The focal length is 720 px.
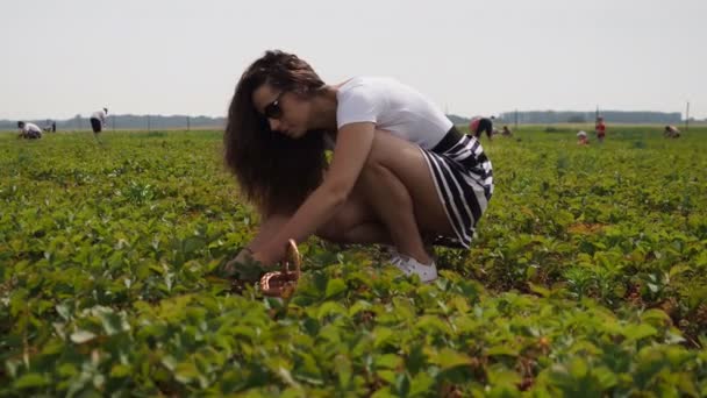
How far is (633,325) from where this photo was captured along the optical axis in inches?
85.8

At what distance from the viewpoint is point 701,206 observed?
6.16 meters

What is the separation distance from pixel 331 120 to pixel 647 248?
1.92 meters

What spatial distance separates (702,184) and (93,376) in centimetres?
764

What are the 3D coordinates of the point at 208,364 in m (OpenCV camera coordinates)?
(-0.37, 0.42, 1.84)

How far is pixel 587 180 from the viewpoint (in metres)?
8.25

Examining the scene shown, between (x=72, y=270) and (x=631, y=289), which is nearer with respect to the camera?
(x=72, y=270)

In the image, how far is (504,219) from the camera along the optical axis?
5219 mm

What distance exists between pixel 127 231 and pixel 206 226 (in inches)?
17.3

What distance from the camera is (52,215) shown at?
452 cm

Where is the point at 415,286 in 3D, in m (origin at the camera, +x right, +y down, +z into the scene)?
(0.24, 0.34, 2.81)

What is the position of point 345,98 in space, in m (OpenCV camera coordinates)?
(-0.03, -0.45, 3.22)

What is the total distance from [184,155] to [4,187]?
253 inches

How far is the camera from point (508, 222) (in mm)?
5129

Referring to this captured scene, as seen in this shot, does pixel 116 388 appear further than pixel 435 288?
No

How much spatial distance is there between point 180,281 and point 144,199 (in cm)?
376

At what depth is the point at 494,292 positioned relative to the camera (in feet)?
11.4

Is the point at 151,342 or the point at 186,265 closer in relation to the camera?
the point at 151,342

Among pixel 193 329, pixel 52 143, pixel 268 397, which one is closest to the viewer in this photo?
pixel 268 397

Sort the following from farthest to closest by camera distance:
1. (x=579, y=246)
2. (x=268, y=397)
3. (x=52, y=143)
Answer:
(x=52, y=143) → (x=579, y=246) → (x=268, y=397)

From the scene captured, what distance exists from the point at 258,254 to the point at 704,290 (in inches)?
74.8

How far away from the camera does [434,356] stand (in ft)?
6.46

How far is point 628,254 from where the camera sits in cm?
395
